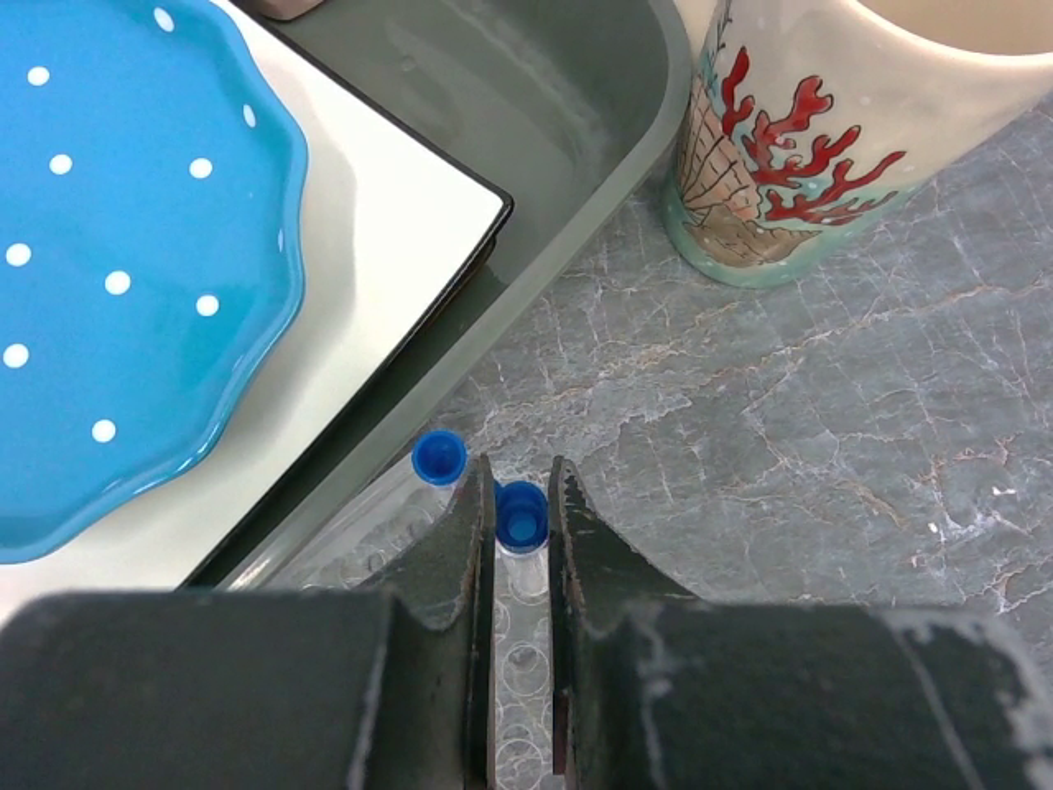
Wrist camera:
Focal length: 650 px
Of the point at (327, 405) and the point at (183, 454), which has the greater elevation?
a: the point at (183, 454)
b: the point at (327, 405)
a: the point at (183, 454)
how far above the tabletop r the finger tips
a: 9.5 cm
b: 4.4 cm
a: 9.5 cm
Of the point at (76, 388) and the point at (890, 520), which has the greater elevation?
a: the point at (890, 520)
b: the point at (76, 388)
b: the point at (76, 388)
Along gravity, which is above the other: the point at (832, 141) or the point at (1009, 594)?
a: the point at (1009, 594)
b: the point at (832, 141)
b: the point at (832, 141)
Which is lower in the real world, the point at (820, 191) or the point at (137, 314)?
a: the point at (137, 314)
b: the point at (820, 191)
a: the point at (137, 314)
